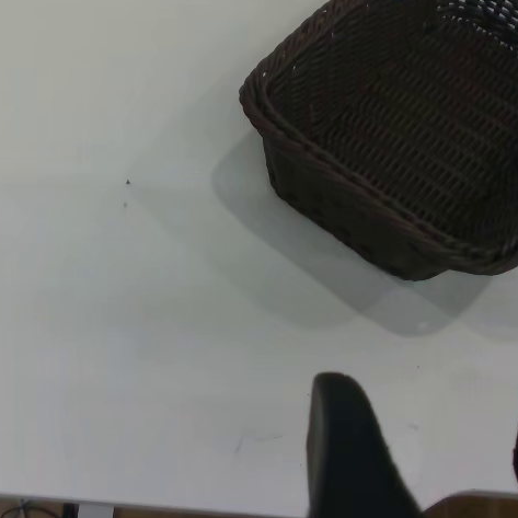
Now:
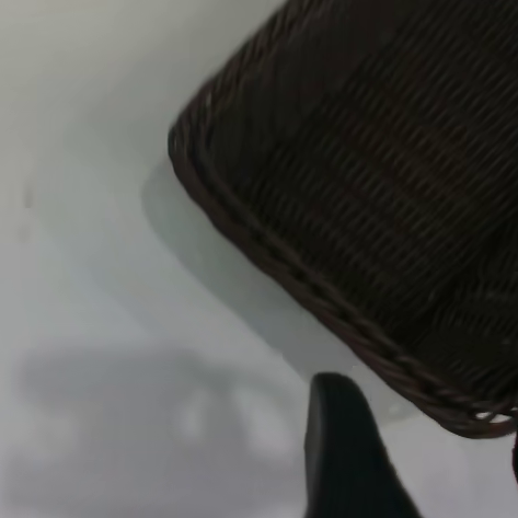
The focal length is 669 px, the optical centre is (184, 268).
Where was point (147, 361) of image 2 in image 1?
[221, 294]
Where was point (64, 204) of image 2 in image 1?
[152, 189]
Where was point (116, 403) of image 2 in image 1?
[198, 324]
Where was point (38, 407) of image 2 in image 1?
[137, 327]
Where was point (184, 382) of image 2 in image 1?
[252, 308]
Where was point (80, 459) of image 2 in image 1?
[172, 364]
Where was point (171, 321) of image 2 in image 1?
[238, 266]
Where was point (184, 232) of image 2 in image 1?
[245, 206]
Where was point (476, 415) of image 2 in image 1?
[480, 259]
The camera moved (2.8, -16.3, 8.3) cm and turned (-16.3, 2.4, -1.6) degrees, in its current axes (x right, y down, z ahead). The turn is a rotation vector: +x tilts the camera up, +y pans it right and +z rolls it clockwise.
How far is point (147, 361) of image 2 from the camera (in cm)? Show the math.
Match in image 1: (221, 294)
Lens distortion: small
With the camera's turn undone = (221, 294) rotated by (16.3, -2.4, 1.6) degrees = (195, 101)
Shift in y = 101 − 361 = -260 px
Pixels from centre = 101 − 268 = -167 px
Depth = (focal length × move down − pixels from centre × move ahead) / shift = (669 × (-16.3) − (-167) × 8.3) / (-260) = (-10904.7 − (-1386.1)) / (-260) = -9518.6 / (-260) = 36.6 cm
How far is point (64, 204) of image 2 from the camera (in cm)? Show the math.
Match in image 1: (152, 189)
Lens distortion: small
With the camera's turn undone = (152, 189) rotated by (16.3, -2.4, 1.6) degrees = (125, -18)
Shift in y = -18 − 204 = -222 px
Pixels from centre = -18 − 268 = -286 px
Depth = (focal length × move down − pixels from centre × move ahead) / shift = (669 × (-16.3) − (-286) × 8.3) / (-222) = (-10904.7 − (-2373.8)) / (-222) = -8530.9 / (-222) = 38.4 cm
